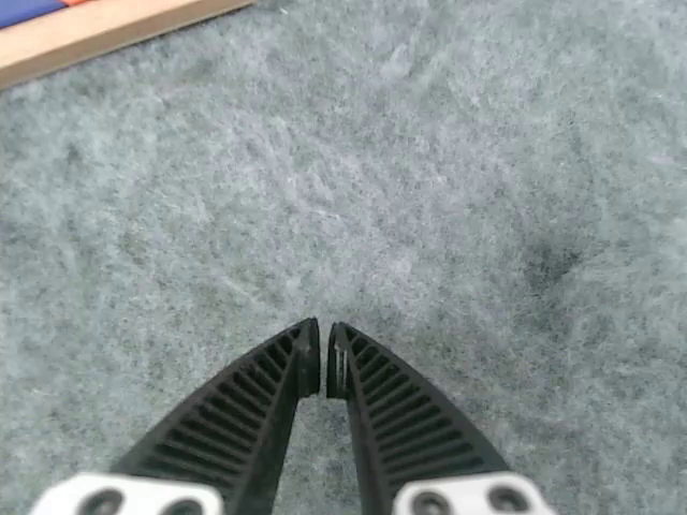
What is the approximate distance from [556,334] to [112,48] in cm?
15.4

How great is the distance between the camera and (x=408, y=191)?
14.6 cm

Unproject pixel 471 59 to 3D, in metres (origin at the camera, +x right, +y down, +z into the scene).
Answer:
(0.037, -0.063, 0.154)

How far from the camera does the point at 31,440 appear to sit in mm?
124

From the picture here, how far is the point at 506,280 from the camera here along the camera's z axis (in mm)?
149

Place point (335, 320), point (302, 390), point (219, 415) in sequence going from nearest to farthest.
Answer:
point (219, 415)
point (302, 390)
point (335, 320)

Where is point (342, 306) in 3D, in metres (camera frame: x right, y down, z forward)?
(-0.003, 0.014, 0.139)

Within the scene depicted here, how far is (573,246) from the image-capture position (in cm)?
15.3

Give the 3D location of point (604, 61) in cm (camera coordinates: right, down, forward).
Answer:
(8.3, -6.5, 16.1)

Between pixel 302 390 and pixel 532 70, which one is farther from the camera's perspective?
pixel 532 70

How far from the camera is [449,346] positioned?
14.3 cm

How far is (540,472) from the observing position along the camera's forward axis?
0.469 feet

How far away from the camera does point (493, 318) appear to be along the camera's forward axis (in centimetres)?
14.6

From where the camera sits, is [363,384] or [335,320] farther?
[335,320]

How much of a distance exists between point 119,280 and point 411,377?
0.272ft

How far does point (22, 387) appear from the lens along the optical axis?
0.409ft

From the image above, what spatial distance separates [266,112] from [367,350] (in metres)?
0.076

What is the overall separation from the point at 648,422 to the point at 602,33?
12.7 cm

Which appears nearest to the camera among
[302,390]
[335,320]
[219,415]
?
[219,415]

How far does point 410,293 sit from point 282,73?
76 millimetres

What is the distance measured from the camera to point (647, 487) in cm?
14.7

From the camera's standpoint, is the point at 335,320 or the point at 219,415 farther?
the point at 335,320
